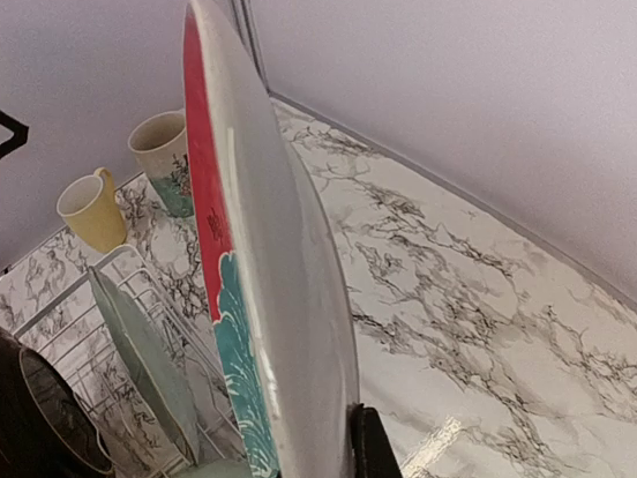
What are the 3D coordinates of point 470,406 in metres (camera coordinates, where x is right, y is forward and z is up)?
(0.153, 0.359, -0.171)

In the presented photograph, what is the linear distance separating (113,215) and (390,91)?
1.466 ft

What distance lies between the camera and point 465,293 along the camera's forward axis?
44.4cm

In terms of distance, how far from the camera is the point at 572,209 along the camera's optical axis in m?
0.421

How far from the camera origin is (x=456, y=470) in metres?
0.320

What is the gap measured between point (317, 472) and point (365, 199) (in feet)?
1.680

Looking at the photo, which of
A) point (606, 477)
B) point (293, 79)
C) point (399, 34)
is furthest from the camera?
point (293, 79)

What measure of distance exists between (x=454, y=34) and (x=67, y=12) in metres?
0.581

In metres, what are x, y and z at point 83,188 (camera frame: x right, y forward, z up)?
(-0.348, 0.516, 0.072)

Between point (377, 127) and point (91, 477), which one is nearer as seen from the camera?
point (91, 477)

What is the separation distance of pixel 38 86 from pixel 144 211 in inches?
11.37

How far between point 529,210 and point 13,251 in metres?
0.882

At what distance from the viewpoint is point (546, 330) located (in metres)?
0.395

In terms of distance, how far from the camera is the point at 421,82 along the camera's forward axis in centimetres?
50.1

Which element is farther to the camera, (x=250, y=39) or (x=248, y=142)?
(x=250, y=39)

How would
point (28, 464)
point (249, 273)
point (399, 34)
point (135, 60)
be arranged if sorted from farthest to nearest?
point (135, 60), point (399, 34), point (28, 464), point (249, 273)

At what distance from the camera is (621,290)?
1.331 feet

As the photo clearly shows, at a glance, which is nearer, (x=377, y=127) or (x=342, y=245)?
(x=342, y=245)

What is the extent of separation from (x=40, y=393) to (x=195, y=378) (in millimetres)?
197

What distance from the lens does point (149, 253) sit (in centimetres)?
54.6

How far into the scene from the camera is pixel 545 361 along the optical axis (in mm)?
373

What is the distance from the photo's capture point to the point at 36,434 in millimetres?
203

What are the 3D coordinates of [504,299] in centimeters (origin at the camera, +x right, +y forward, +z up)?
(21.9, 43.0, -7.2)
